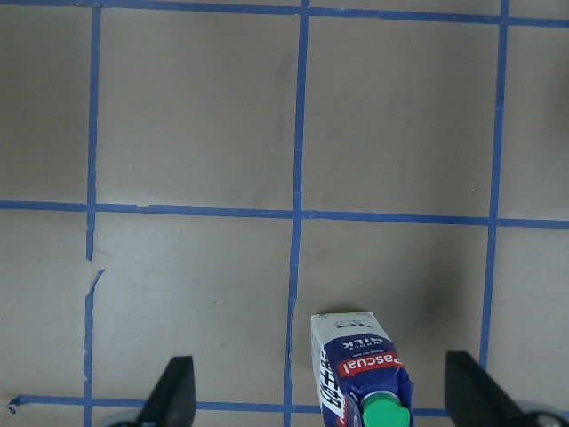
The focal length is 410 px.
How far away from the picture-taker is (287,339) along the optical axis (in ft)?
1.660

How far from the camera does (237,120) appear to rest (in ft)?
1.604

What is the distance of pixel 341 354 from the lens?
1.184ft

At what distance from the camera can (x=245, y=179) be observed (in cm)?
49.3

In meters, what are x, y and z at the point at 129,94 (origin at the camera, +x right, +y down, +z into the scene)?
(-0.184, -0.140, 0.485)

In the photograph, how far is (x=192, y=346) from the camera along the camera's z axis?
0.505 m

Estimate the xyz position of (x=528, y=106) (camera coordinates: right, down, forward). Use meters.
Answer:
(0.289, -0.128, 0.492)

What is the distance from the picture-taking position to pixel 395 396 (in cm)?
32.2

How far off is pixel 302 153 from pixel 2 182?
1.179ft

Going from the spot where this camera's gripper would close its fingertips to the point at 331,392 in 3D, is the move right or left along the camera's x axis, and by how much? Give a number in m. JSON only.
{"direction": "right", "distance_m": 0.029}

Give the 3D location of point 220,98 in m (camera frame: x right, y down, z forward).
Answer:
(-0.077, -0.136, 0.487)

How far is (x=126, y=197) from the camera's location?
1.616 feet

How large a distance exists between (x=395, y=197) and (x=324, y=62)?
18.0cm

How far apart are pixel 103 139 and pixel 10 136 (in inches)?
4.36

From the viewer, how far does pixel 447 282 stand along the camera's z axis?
19.85 inches

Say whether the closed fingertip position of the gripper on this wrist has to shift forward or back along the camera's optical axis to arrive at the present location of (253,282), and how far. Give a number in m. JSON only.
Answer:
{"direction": "forward", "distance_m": 0.341}

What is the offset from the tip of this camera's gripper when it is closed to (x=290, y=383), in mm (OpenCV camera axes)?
(-7, 152, 349)

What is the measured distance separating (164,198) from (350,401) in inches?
12.08

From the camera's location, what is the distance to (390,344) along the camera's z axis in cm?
37.7

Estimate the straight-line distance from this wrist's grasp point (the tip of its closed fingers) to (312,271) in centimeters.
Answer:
34.2

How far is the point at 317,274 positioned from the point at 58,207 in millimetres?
321

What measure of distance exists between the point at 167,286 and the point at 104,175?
15.2cm
